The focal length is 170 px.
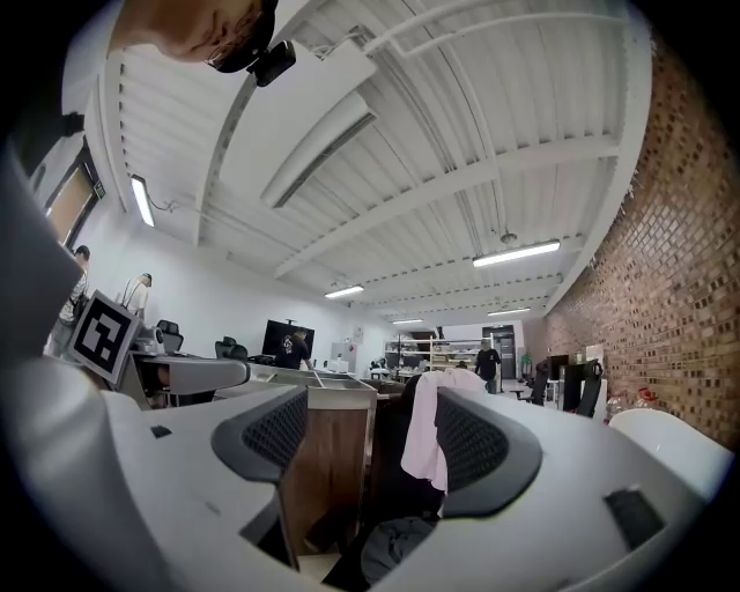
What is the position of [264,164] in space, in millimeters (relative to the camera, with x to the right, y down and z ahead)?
(-927, -1132, 1123)

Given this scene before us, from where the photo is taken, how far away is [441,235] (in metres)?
2.369

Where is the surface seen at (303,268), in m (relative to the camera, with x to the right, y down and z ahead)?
(-1.534, -0.640, 3.645)

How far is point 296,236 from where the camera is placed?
2.634 m

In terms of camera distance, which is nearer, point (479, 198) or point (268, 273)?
point (479, 198)

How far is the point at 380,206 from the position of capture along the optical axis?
6.293 feet

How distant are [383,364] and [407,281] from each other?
247.0cm

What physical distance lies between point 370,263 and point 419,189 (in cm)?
185.9

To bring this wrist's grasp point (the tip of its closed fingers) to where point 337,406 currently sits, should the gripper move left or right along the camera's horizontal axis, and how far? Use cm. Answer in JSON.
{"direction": "left", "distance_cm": 12.8}

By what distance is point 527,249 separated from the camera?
1.716 metres

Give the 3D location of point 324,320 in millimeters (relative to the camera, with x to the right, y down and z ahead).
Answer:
(-1424, 664, 4924)

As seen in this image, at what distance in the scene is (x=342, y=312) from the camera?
18.018 feet

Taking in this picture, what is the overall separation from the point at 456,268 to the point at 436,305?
7.714 ft

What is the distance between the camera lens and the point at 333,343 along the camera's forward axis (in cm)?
505.8

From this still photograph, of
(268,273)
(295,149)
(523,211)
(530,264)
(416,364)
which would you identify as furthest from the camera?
(416,364)

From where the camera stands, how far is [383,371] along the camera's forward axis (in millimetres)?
3438

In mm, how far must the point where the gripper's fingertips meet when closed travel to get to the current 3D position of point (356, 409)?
625

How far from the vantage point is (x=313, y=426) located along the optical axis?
1.742 ft

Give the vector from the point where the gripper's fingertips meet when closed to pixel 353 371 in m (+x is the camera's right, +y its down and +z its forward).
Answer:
(-0.580, 2.087, 4.710)

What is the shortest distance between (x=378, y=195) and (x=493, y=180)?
4.117 feet

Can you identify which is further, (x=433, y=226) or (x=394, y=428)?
(x=433, y=226)

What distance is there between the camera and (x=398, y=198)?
5.821ft

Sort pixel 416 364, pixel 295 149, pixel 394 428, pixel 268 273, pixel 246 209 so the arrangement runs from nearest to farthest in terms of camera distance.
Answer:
pixel 394 428, pixel 295 149, pixel 246 209, pixel 268 273, pixel 416 364

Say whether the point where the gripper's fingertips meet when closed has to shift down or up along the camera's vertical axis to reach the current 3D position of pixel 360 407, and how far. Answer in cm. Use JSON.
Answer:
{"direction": "down", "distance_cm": 37.1}

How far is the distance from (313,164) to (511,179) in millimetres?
1926

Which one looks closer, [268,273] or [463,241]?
[463,241]

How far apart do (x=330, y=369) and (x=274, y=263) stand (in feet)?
9.308
